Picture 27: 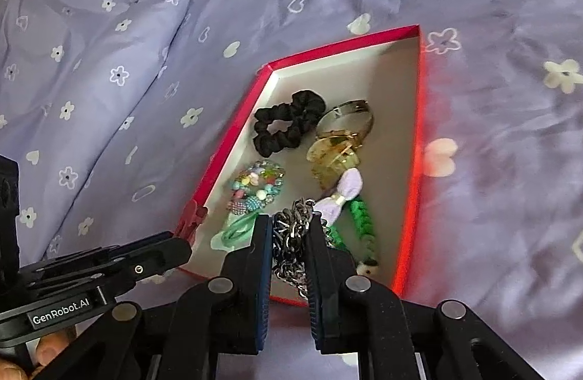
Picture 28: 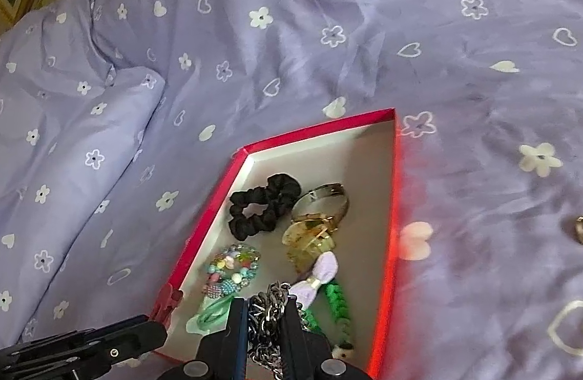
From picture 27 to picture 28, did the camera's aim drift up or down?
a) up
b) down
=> a
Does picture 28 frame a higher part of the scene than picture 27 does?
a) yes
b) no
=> a
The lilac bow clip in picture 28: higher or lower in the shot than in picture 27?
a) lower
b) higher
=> a
